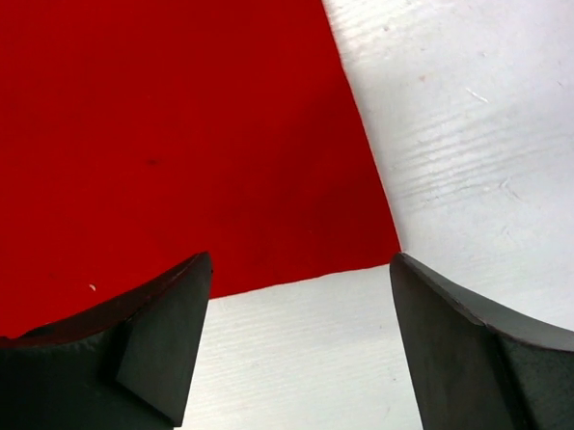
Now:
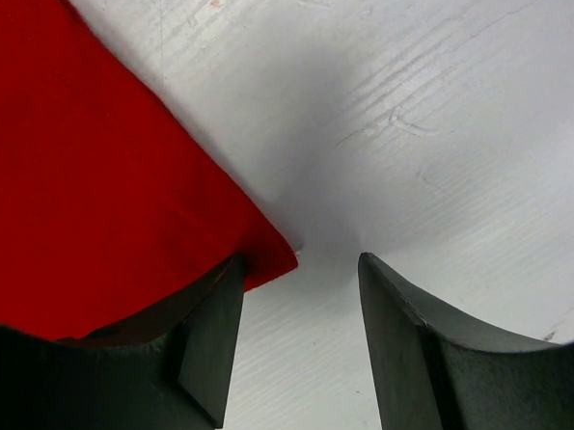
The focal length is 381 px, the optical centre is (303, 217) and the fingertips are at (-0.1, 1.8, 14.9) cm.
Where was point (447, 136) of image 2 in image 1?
[534, 208]
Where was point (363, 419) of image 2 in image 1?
[388, 406]
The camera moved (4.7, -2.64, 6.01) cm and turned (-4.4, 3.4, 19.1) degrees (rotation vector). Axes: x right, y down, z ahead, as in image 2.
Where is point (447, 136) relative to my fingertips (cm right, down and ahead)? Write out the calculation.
Match in image 1: (534, 208)
Lens distortion: too large to triangulate
Estimated depth ≈ 13.3 cm
Right of the camera = (x - centre x) × depth / focal length = (447 - 303) × 13.3 / 381 = 5.0 cm
Down from the camera = (y - centre y) × depth / focal length = (136 - 217) × 13.3 / 381 = -2.8 cm
From the fingertips = (right, down, depth) - fingertips = (5.0, -2.8, 13.3) - (-0.1, 1.8, 14.9) = (5.1, -4.6, -1.6) cm
Between the fingers? no
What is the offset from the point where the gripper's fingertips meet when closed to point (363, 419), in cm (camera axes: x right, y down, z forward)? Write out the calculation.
Match in image 1: (388, 406)
Lens distortion: small
With the camera's turn undone = (388, 406) rotated by (4.4, -3.4, -19.1) degrees = (412, 336)
Shift in y = 336 - 419 = -83 px
Pixels from centre = 336 - 217 = 119 px
Depth = (focal length × move down - pixels from centre × move ahead) / shift = (381 × (-2.64) - 119 × 6.01) / (-83) = (-1005.84 - 715.19) / (-83) = -1721.03 / (-83) = 20.7 cm
Right of the camera = (x - centre x) × depth / focal length = (363 - 303) × 20.7 / 381 = 3.3 cm
Down from the camera = (y - centre y) × depth / focal length = (419 - 217) × 20.7 / 381 = 11.0 cm
From the fingertips = (right, down, depth) - fingertips = (3.3, 11.0, 20.7) - (-0.1, 1.8, 14.9) = (3.4, 9.2, 5.8) cm
Between the fingers? no
